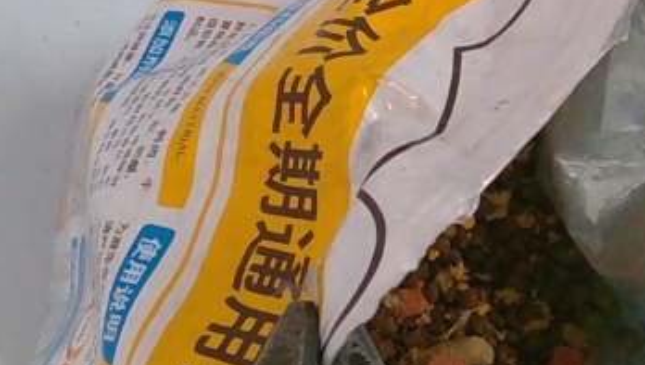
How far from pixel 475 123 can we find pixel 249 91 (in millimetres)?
62

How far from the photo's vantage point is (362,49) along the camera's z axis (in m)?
0.17

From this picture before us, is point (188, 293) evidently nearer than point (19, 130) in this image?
Yes

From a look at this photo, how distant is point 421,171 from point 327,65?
0.04 meters

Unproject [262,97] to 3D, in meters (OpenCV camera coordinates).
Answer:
(-0.014, -0.019, 0.183)

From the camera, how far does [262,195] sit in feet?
0.56

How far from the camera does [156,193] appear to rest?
203mm

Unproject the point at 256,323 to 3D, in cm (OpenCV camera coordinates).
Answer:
(-1.3, 2.9, 16.2)

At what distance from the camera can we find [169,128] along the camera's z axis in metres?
0.21

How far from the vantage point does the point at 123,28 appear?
17.23 inches

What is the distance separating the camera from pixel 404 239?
134mm

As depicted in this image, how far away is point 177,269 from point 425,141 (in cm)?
7.2

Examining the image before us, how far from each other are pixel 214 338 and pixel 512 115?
7.8cm

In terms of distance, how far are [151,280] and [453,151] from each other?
0.09m

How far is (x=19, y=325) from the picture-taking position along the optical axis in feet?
1.38

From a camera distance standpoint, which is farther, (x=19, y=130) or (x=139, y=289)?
(x=19, y=130)

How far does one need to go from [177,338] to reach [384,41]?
0.262 feet

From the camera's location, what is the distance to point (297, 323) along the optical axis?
0.425 feet

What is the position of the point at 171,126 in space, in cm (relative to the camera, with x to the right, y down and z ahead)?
(-4.0, -1.4, 21.2)

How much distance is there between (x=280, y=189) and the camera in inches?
6.57
